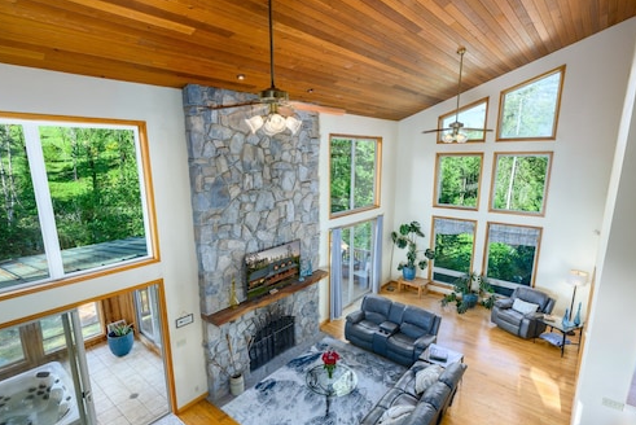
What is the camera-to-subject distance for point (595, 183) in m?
6.94

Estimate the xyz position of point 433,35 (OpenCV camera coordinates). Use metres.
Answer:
(1.55, -2.38, 4.68)

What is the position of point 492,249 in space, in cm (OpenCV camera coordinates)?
(435, 94, 843)

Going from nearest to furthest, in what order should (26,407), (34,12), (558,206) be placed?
(34,12) → (26,407) → (558,206)

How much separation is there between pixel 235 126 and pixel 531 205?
6853 mm

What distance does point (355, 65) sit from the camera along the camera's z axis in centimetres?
500

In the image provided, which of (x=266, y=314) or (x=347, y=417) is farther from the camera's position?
(x=266, y=314)

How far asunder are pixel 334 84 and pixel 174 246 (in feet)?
11.5

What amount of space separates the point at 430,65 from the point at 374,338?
5.00 metres

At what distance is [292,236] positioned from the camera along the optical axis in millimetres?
6170

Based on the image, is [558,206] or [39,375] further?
[558,206]

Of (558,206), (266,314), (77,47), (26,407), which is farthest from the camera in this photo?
(558,206)

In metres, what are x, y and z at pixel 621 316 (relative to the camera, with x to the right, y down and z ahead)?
(3.20, 1.11, 3.58)

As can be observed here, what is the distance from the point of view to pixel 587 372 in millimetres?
3811

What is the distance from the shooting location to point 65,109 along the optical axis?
351 cm

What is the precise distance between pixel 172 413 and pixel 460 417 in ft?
13.8

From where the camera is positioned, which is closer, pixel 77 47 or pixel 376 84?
pixel 77 47

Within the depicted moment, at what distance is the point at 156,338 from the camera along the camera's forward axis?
6156 mm

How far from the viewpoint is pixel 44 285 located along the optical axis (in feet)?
11.4

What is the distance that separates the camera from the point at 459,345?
6.78m

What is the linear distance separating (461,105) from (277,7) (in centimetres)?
646

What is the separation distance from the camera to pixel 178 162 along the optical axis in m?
4.50

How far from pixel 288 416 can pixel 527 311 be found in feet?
18.0
